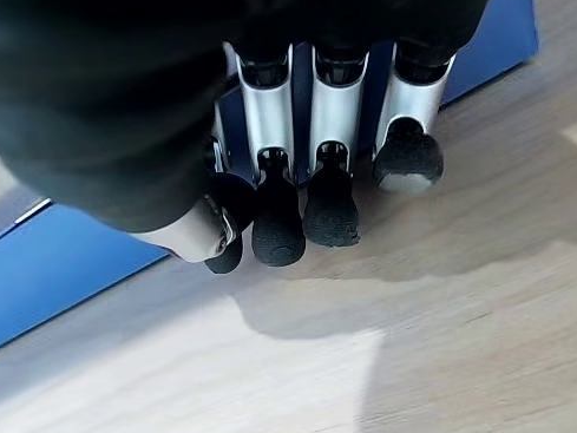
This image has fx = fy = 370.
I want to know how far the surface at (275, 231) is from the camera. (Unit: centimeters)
The surface at (275, 231) sits about 10.8 cm away.
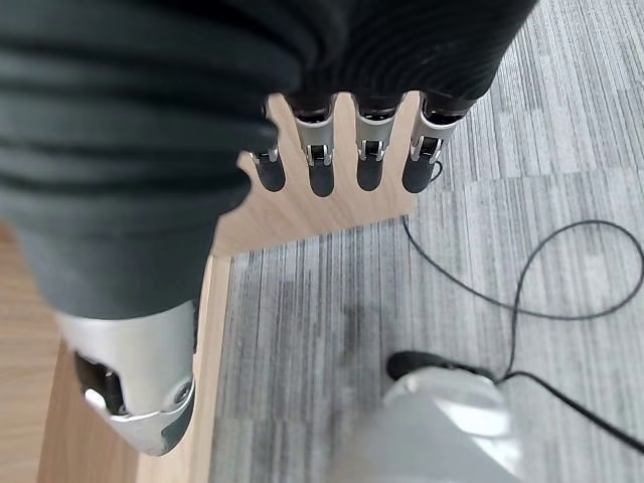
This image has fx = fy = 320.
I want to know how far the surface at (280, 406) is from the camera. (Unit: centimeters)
The surface at (280, 406) sits about 63.5 cm away.
